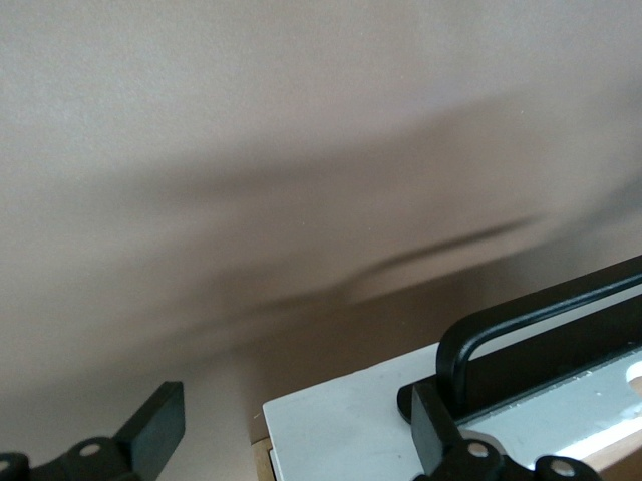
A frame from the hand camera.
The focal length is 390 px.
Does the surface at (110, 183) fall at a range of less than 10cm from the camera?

No.

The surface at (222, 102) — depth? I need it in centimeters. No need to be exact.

About 25cm.

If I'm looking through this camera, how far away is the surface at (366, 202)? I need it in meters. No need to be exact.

About 0.30m.

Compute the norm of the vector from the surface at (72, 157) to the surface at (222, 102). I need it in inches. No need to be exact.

About 4in.

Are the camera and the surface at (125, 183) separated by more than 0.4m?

No.

